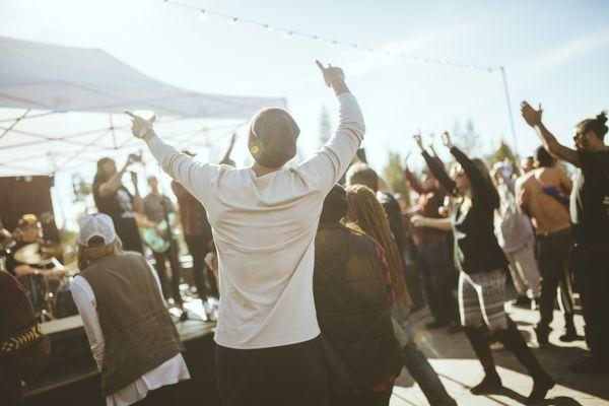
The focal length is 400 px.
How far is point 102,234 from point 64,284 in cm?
299

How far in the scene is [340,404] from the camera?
6.08 ft

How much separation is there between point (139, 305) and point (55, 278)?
3642 millimetres

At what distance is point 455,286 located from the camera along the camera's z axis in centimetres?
584

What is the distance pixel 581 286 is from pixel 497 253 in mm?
935

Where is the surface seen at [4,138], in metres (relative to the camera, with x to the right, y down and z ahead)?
(-4.43, -0.95, 5.95)

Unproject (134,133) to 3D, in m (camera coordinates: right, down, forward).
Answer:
(-0.70, -0.29, 1.67)

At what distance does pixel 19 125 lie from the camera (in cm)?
582

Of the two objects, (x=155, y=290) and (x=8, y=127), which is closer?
(x=155, y=290)

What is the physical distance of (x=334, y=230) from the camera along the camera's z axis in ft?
6.35

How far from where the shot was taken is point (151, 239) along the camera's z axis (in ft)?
20.2

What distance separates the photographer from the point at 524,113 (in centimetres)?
299

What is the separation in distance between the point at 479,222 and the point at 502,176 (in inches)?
118

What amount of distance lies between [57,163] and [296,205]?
826cm

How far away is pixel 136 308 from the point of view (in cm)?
250

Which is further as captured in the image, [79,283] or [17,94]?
[17,94]

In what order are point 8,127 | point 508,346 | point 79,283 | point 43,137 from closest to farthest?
point 79,283
point 508,346
point 8,127
point 43,137

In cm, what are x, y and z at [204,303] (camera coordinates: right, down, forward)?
(-119, 120, 480)

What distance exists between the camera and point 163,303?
271 centimetres

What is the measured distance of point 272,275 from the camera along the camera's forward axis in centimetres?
148

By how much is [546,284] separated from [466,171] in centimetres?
200

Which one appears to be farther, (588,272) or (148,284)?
(588,272)

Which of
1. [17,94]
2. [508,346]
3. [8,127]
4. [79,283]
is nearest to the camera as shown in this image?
[79,283]
